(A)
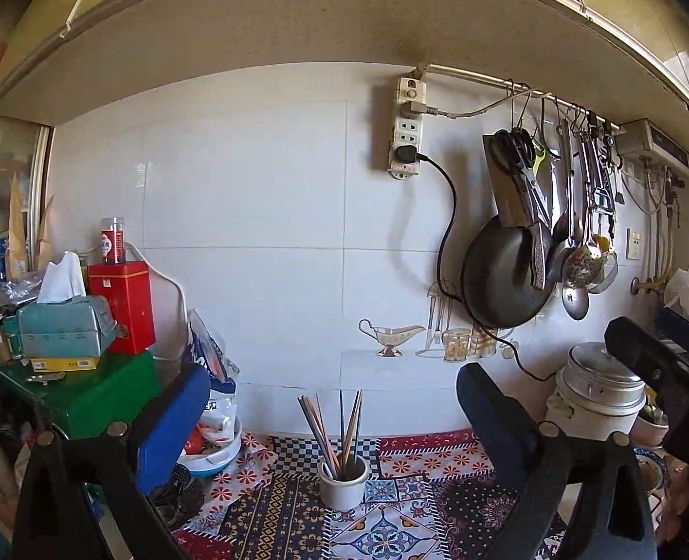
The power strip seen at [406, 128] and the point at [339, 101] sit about 6 in from each other.
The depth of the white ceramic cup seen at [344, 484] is 17 in.
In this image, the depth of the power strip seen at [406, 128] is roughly 19 in.
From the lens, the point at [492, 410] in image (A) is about 3 in away.
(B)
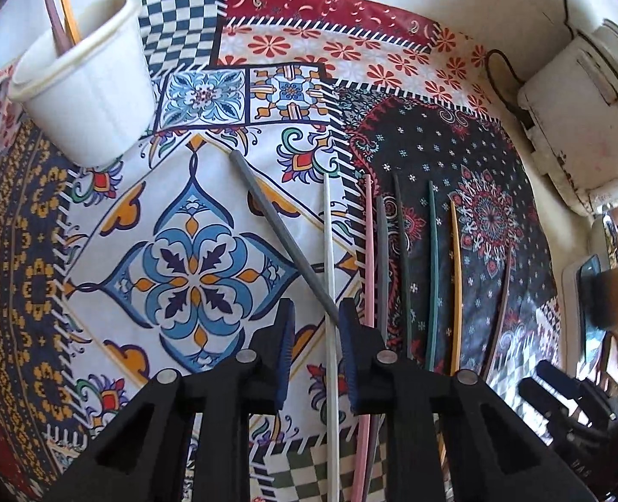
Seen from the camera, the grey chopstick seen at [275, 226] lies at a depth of 6 in.
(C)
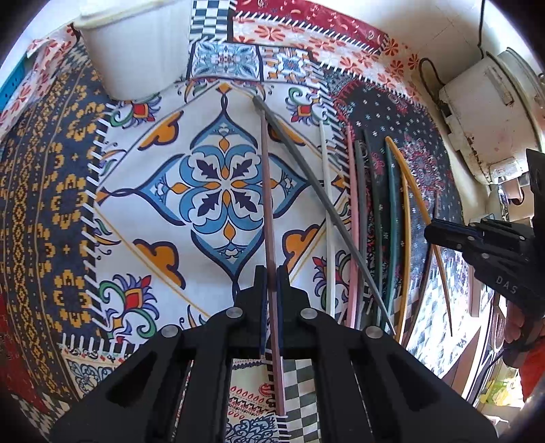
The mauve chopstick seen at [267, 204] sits 5 in from the camera.
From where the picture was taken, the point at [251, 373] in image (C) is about 5 in away.
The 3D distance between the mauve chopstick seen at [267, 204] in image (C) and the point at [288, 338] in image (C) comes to 3 in.
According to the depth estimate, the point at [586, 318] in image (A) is 23 in from the camera.
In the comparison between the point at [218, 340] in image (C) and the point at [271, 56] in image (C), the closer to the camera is the point at [218, 340] in image (C).
